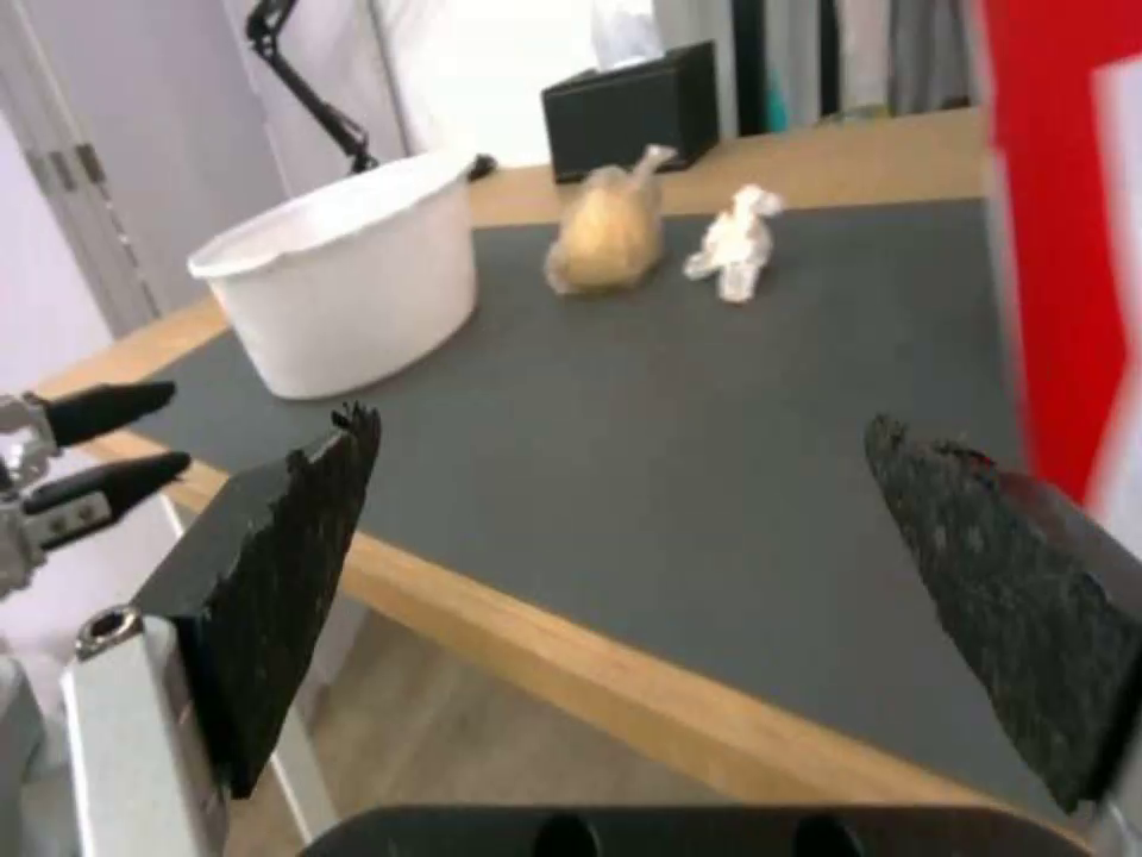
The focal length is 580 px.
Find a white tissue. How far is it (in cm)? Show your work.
Location: (735, 251)
Opposite edges: (713, 224), (768, 259)
Size in pixels = sqrt((768 - 713)**2 + (259 - 224)**2) = 65 px
Physical size ~ 4.4 cm
Distance from the camera = focal length * physical size / size in pixels = 580 * 4.4 / 65 = 39.3 cm
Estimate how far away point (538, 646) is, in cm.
23.6
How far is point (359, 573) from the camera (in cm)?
29.6
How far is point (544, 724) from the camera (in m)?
1.254
